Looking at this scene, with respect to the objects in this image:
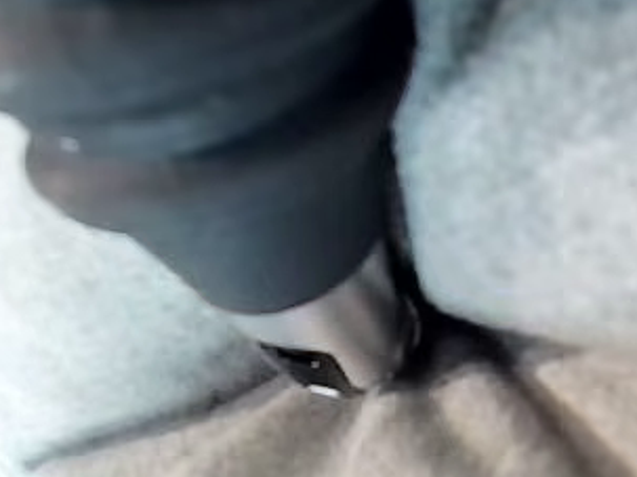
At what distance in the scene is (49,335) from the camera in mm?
103

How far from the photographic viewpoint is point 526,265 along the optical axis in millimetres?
67

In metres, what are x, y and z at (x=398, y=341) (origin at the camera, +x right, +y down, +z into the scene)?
(0.011, 0.014, 0.083)

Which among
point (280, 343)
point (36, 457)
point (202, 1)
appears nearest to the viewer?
point (202, 1)

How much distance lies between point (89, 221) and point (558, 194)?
0.049 metres

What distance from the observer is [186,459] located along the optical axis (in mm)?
101

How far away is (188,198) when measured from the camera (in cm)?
6.7

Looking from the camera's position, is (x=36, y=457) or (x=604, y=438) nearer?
(x=604, y=438)

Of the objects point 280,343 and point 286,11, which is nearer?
point 286,11

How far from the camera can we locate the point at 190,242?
0.071 meters

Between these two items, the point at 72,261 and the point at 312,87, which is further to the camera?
the point at 72,261

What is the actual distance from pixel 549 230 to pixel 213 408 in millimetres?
67

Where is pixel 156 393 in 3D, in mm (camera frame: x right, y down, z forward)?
(-26, 25, 107)

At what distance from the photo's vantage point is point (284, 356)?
0.271 feet

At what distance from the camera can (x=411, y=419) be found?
8.0 centimetres

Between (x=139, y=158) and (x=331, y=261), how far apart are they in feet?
0.075

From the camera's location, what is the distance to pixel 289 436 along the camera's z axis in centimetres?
9.4

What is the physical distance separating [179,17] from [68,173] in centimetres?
2.3

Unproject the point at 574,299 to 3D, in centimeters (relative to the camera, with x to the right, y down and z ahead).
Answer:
(2.8, 0.7, 6.5)

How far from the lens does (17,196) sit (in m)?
0.097

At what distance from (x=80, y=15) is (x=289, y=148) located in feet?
0.070

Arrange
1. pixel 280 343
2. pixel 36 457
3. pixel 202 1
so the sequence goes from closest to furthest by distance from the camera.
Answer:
pixel 202 1 → pixel 280 343 → pixel 36 457

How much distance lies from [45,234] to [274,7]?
57 mm
